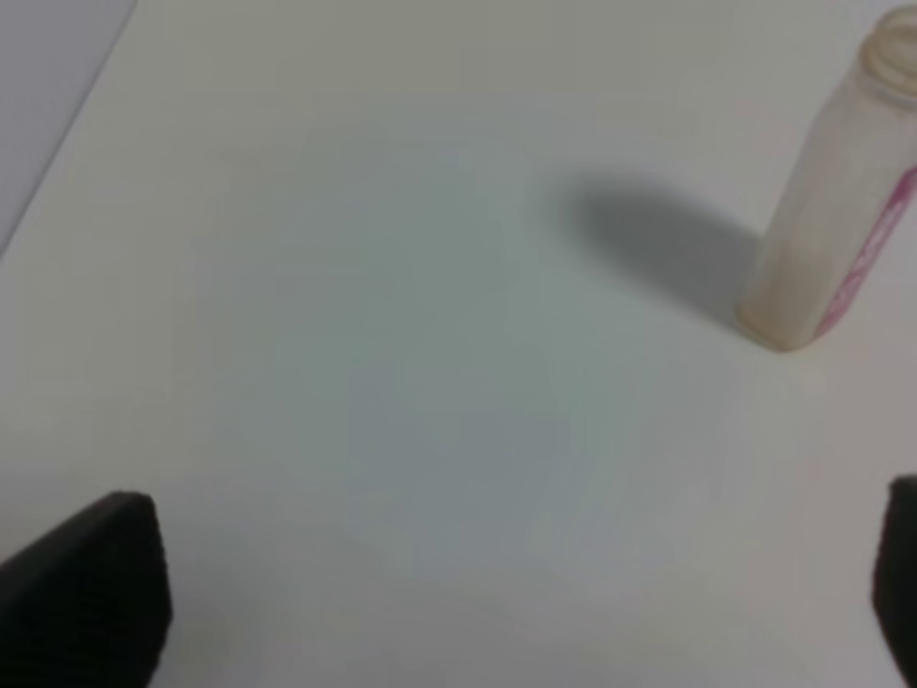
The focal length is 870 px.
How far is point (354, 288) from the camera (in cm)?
41.8
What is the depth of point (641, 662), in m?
0.304
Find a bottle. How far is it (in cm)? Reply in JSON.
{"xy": [848, 194], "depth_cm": 32.7}
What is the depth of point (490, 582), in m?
0.323
